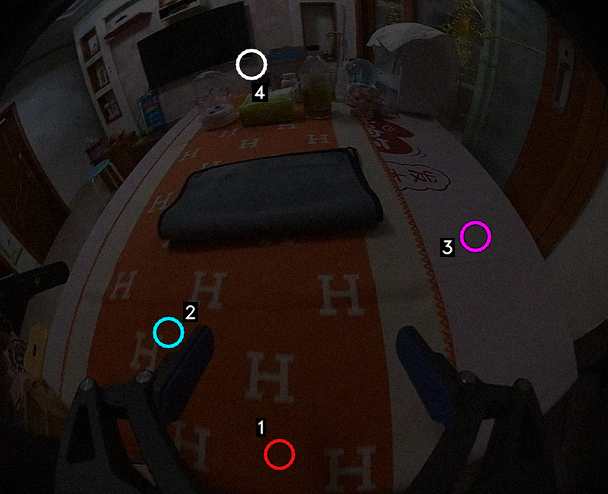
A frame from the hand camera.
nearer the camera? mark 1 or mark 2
mark 1
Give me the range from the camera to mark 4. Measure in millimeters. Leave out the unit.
1525
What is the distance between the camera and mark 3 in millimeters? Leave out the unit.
269
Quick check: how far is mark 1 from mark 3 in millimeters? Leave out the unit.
358
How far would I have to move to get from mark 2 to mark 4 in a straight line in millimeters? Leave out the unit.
2318
